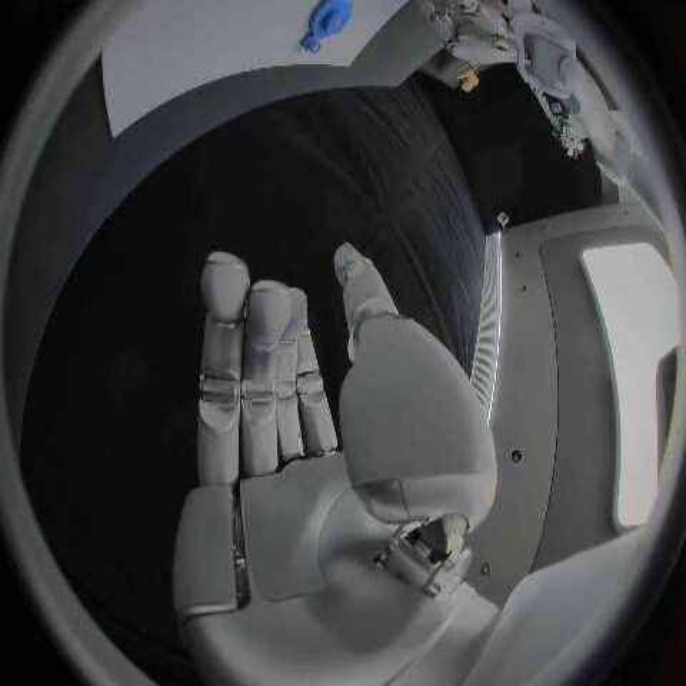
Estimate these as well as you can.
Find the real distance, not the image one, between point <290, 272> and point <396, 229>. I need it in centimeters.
69.8 cm
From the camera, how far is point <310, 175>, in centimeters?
66.9 cm
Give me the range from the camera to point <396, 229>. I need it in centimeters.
99.4 cm
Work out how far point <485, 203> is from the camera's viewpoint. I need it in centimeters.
222.3 cm
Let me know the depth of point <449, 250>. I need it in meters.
1.422 m
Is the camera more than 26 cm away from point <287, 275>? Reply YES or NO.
YES
